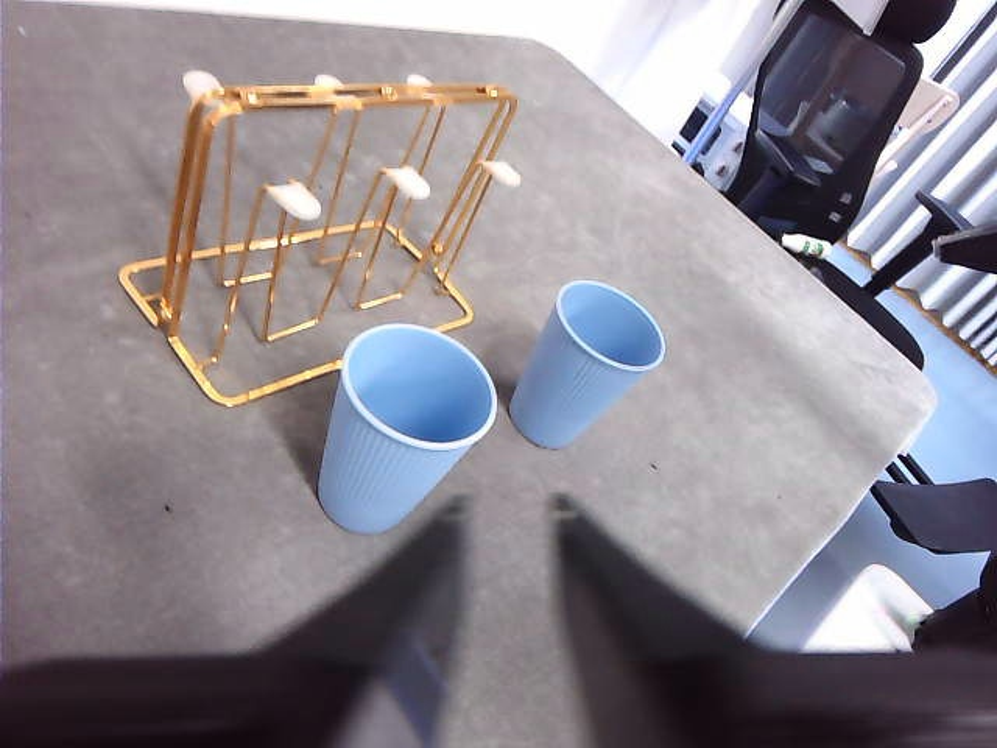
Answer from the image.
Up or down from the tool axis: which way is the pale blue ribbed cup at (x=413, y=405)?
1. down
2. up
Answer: 1
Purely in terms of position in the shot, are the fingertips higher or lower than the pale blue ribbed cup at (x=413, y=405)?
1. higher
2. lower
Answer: 2
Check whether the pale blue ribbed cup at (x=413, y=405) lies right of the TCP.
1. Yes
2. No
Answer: 2
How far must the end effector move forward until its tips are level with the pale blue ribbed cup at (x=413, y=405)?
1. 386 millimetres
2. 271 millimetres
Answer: 2
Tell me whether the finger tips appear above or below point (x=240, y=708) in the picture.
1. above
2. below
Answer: 1
